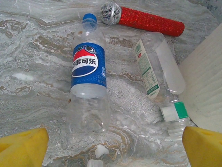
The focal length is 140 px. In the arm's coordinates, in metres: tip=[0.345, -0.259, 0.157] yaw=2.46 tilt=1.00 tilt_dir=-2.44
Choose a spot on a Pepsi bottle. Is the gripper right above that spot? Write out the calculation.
Pepsi bottle: pixel (88, 69)
Going straight down, the gripper lands at: (89, 150)
Offset right in the image ≈ -0.018 m
Offset up in the image ≈ 0.103 m
Image right, in the arm's axes = (cos(yaw), sin(yaw)) = (cos(2.46), sin(2.46)) = (-0.777, 0.630)
Image up, in the arm's axes = (-sin(yaw), cos(yaw)) = (-0.630, -0.777)
Move = offset right × image right + offset up × image up = -0.018 × (-0.777, 0.630) + 0.103 × (-0.630, -0.777) = (-0.051, -0.091) m
Goal = tip + move = (0.345, -0.259) + (-0.051, -0.091) = (0.294, -0.350) m
Distance to move = √((-0.051)² + (-0.091)²) = 0.104 m
Lined up (within 0.02 m)? 0.104 ≥ 0.02, so no
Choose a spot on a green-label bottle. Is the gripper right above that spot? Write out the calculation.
Green-label bottle: pixel (158, 69)
Going straight down, the gripper lands at: (89, 150)
Offset right in the image ≈ 0.104 m
Offset up in the image ≈ 0.128 m
Image right, in the arm's axes = (cos(yaw), sin(yaw)) = (cos(2.46), sin(2.46)) = (-0.777, 0.630)
Image up, in the arm's axes = (-sin(yaw), cos(yaw)) = (-0.630, -0.777)
Move = offset right × image right + offset up × image up = 0.104 × (-0.777, 0.630) + 0.128 × (-0.630, -0.777) = (-0.161, -0.034) m
Goal = tip + move = (0.345, -0.259) + (-0.161, -0.034) = (0.184, -0.293) m
Distance to move = √((-0.161)² + (-0.034)²) = 0.165 m
Lined up (within 0.02 m)? 0.165 ≥ 0.02, so no
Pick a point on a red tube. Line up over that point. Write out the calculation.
Red tube: pixel (149, 20)
Going straight down, the gripper lands at: (89, 150)
Offset right in the image ≈ 0.119 m
Offset up in the image ≈ 0.292 m
Image right, in the arm's axes = (cos(yaw), sin(yaw)) = (cos(2.46), sin(2.46)) = (-0.777, 0.630)
Image up, in the arm's axes = (-sin(yaw), cos(yaw)) = (-0.630, -0.777)
Move = offset right × image right + offset up × image up = 0.119 × (-0.777, 0.630) + 0.292 × (-0.630, -0.777) = (-0.276, -0.152) m
Goal = tip + move = (0.345, -0.259) + (-0.276, -0.152) = (0.069, -0.411) m
Distance to move = √((-0.276)² + (-0.152)²) = 0.315 m
Lined up already (within 0.02 m)? 0.315 ≥ 0.02, so no
